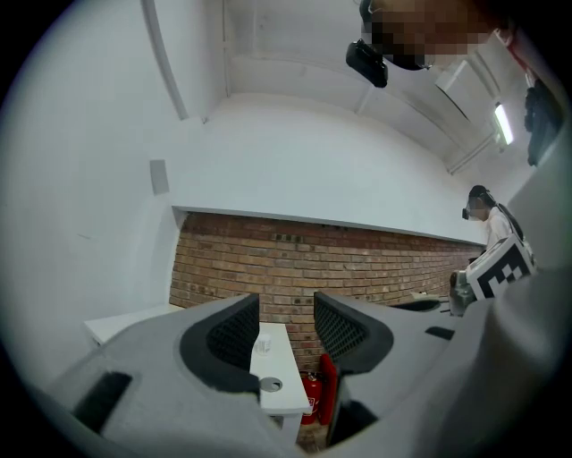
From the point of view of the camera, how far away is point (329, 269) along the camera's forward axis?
0.887 metres

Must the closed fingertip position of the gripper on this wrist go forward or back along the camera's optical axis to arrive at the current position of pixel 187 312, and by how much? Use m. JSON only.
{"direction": "back", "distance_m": 0.042}

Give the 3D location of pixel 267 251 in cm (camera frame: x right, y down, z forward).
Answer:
(-13.2, 16.5, 88.6)

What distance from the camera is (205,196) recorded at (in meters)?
0.801

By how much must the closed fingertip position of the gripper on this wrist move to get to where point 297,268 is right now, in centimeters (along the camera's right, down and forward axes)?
(5.7, 22.3, 75.9)

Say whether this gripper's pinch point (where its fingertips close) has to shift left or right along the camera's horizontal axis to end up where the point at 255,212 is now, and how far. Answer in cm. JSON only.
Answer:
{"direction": "left", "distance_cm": 20.6}

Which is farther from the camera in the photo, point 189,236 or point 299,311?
point 189,236

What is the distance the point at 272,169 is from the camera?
0.920m

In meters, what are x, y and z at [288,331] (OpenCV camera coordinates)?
(0.005, 0.658, 0.726)

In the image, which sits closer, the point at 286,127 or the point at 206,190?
the point at 206,190

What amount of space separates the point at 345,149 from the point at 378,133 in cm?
84.9

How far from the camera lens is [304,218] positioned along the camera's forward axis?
857mm

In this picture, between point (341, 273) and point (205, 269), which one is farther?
point (341, 273)

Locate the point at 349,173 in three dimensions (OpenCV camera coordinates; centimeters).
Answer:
(51.0, -44.2, 100.0)

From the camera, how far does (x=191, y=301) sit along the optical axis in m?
0.714

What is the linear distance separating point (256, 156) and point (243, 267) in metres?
0.811

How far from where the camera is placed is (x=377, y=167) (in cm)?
108.4

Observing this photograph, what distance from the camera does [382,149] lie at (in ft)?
3.989

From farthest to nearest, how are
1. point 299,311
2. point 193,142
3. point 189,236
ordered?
point 193,142 > point 189,236 > point 299,311

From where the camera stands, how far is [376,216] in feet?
2.948

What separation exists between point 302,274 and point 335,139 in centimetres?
126.1

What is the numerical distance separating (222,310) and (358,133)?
1.837 m

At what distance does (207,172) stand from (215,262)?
64.7cm

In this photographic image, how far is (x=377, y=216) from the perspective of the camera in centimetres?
89.9

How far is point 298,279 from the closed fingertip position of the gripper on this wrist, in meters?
0.794

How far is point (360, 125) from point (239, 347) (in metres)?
2.095

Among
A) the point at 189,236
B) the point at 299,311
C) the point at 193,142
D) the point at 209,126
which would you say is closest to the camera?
the point at 299,311
